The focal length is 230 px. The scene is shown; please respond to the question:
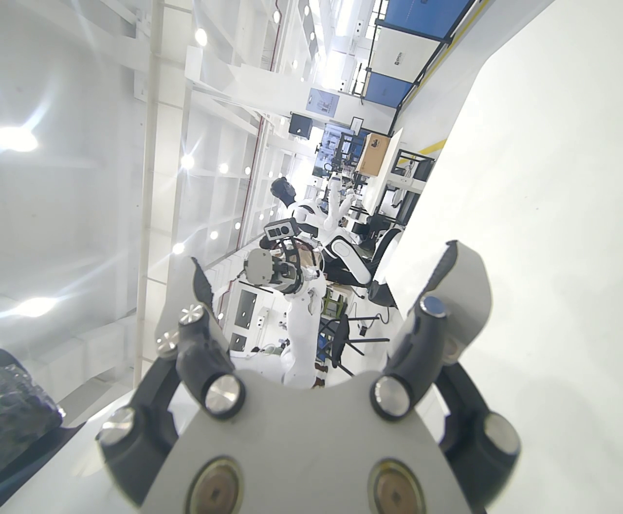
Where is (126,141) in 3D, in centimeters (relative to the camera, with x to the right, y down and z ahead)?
(-267.9, -145.2, 303.6)

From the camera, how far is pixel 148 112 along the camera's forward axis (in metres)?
3.037

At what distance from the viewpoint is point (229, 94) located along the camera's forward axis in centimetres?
401.6

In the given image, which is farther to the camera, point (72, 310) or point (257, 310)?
point (257, 310)

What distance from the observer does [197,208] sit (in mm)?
4564

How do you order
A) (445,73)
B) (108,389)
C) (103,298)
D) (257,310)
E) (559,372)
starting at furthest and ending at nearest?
(257,310)
(108,389)
(103,298)
(445,73)
(559,372)

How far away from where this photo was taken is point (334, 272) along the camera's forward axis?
2.113 m

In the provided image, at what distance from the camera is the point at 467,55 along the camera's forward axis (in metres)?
2.121

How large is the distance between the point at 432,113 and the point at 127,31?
12.846 ft

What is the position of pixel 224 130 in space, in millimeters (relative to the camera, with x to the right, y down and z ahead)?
(-1936, -2424, 4584)

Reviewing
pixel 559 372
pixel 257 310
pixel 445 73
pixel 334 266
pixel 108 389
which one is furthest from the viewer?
pixel 257 310

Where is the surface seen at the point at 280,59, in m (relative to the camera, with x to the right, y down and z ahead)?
(-0.797, -4.139, 4.868)

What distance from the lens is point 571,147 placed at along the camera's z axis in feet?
0.770

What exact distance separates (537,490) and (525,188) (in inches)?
11.86

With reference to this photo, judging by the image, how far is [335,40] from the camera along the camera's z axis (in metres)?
4.888

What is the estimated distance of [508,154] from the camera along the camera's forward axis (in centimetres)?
32.7

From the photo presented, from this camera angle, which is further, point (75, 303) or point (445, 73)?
point (75, 303)

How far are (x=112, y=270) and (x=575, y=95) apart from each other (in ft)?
15.748

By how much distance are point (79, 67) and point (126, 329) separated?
149.25 inches

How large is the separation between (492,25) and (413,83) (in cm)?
211.6

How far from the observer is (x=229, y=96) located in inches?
159.54

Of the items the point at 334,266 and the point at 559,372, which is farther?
the point at 334,266

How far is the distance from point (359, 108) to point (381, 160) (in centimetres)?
375.1
